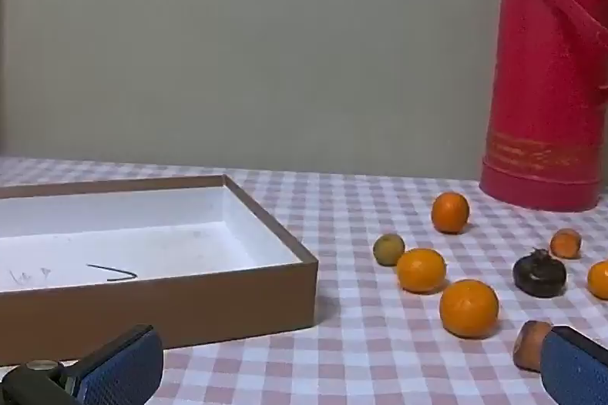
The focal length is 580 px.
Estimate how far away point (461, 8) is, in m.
0.719
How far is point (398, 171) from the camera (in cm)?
77.3
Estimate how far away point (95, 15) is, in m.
0.694
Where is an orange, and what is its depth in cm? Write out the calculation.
Position in the image: (467, 304)
Opposite edges: (439, 309), (498, 309)
Size in the image = 498 - 439 = 59 px
True size ≈ 3.8 cm
Depth = focal length × true size / size in the image = 580 × 3.8 / 59 = 37.4 cm
